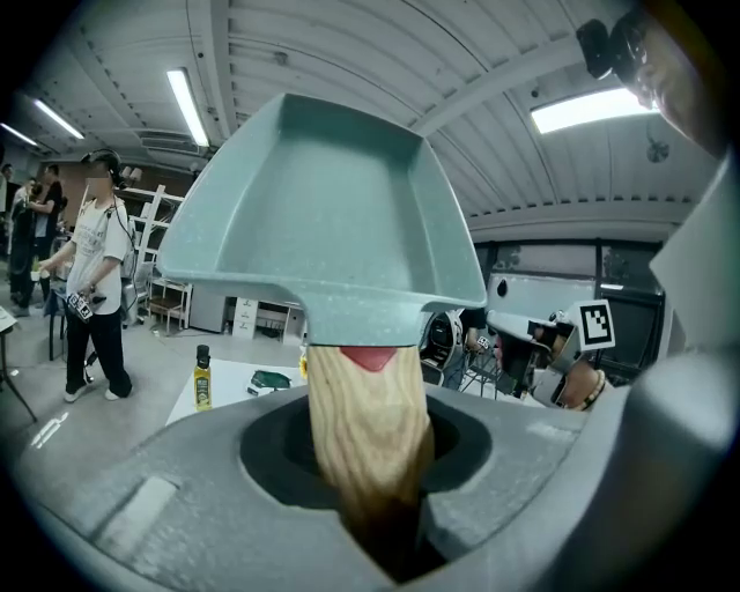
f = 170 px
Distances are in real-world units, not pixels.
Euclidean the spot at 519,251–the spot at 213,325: 5.11 m
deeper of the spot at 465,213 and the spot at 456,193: The spot at 465,213
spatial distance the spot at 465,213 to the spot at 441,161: 1.30 m
